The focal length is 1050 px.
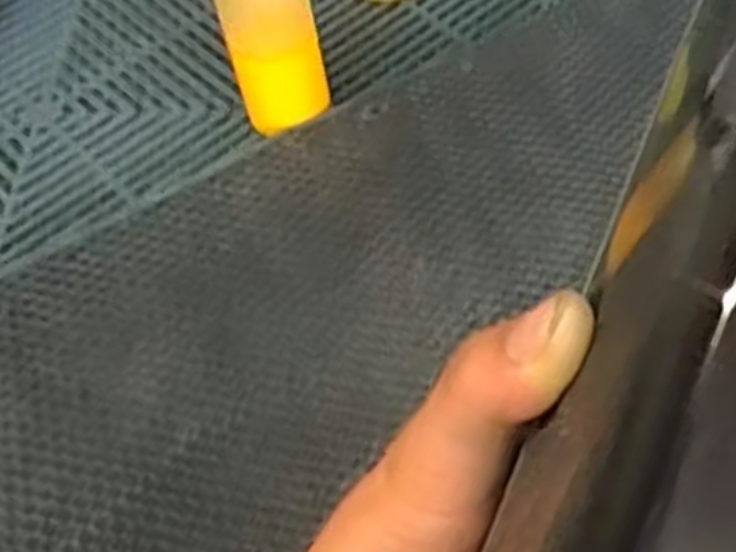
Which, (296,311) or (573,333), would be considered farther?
(296,311)

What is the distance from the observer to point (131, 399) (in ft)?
2.233

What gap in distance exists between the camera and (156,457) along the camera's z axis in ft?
2.187

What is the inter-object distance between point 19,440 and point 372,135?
12.31 inches

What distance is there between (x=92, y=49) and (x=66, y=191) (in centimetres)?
16.0

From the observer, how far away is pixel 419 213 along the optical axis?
74.9cm

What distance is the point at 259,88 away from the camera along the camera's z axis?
2.527 ft

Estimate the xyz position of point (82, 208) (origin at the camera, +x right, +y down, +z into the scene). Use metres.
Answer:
(-0.202, -0.050, 0.797)

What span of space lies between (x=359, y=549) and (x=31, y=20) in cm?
78.2

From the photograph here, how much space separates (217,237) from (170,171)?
9.3 cm

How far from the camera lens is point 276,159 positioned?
779mm

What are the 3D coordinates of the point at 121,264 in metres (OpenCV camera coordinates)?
(-0.164, -0.009, 0.748)

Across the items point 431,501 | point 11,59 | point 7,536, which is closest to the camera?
point 431,501

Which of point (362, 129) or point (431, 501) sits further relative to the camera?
point (362, 129)

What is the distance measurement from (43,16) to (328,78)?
0.268 metres

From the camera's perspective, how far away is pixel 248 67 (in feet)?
2.475

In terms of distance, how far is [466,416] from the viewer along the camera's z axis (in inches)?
8.68

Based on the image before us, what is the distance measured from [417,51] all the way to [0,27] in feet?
1.157

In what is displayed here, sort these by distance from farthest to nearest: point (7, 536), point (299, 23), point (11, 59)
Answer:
point (11, 59) → point (299, 23) → point (7, 536)

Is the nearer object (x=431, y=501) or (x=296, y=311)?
(x=431, y=501)

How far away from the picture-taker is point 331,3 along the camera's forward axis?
0.879 m

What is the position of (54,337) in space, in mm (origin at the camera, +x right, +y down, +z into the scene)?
(-200, 39, 726)

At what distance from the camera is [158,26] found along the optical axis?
2.976 ft
